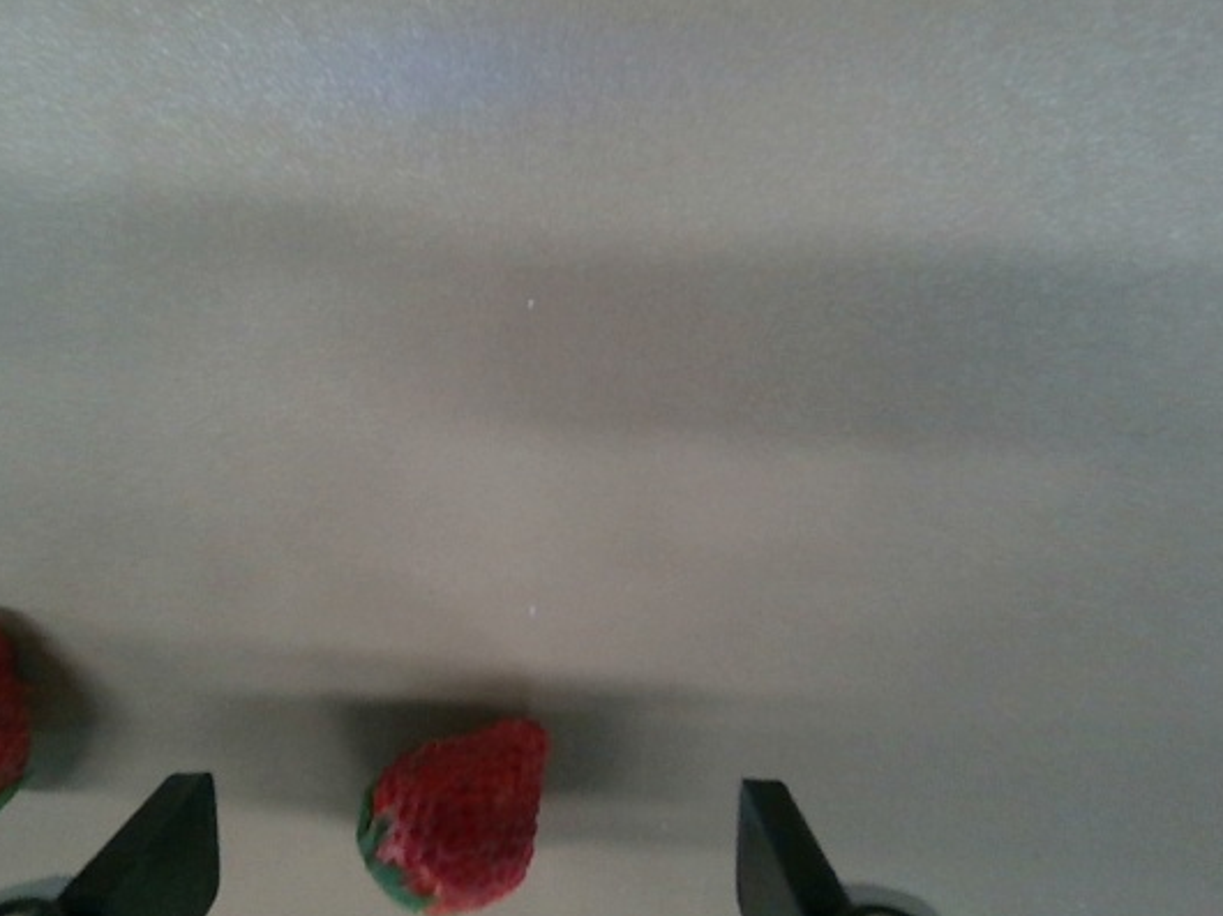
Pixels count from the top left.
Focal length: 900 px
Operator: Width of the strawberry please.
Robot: Close to 1.3 inches.
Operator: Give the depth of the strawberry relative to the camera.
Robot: Approximately 6.0 inches.
